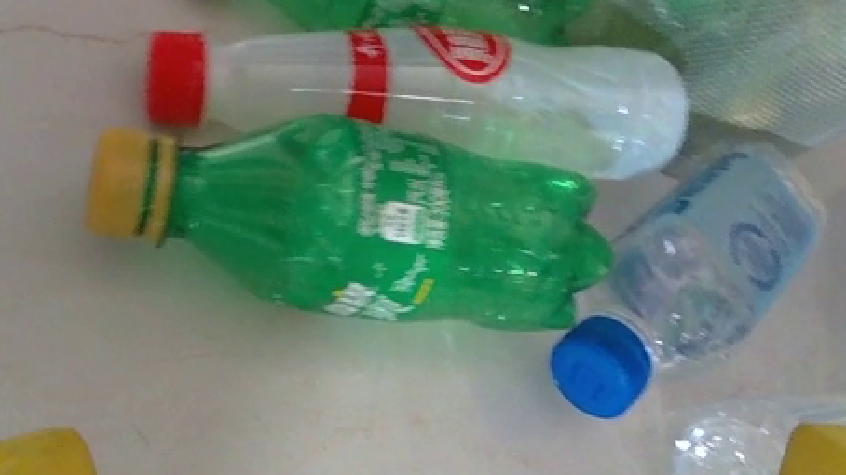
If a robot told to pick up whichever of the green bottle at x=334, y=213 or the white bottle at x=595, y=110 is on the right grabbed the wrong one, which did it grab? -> the green bottle
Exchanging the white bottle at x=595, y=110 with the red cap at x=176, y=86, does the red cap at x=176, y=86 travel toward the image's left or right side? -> right
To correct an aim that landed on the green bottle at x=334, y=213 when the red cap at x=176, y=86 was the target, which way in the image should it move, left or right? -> left
